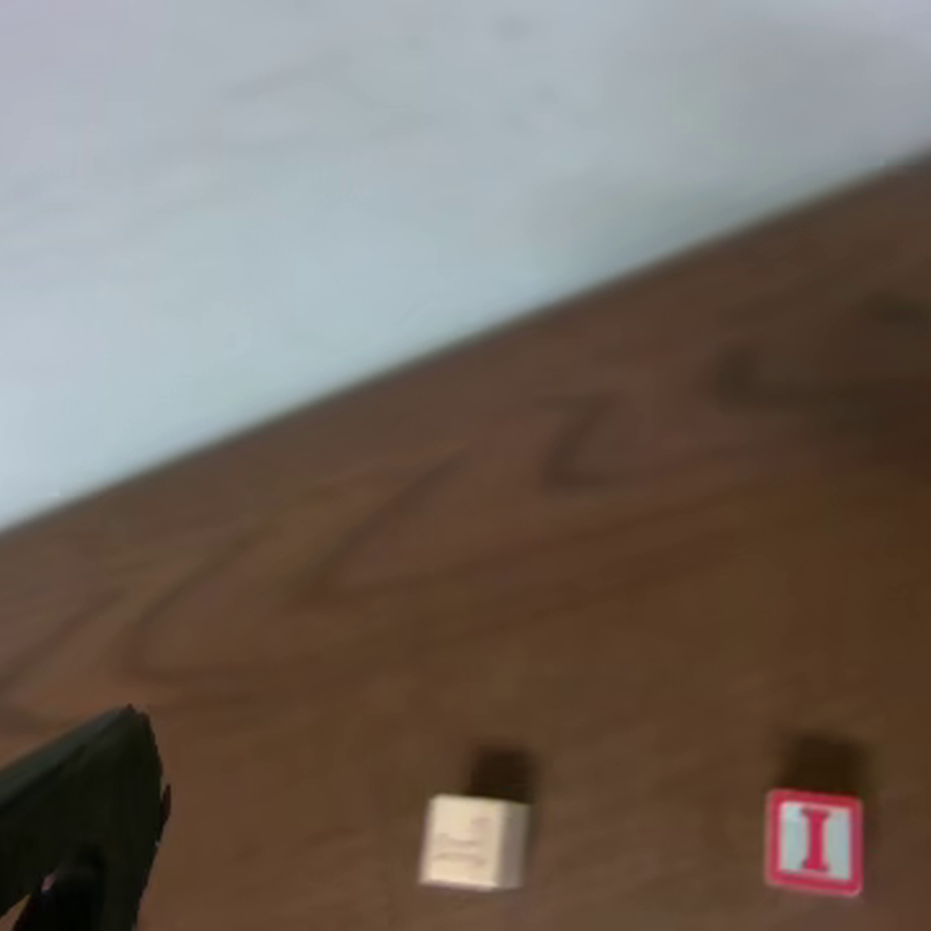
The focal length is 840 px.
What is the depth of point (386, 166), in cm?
37.1
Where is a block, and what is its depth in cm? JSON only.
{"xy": [477, 826], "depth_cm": 31.7}
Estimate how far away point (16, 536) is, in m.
0.491
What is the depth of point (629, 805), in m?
0.331
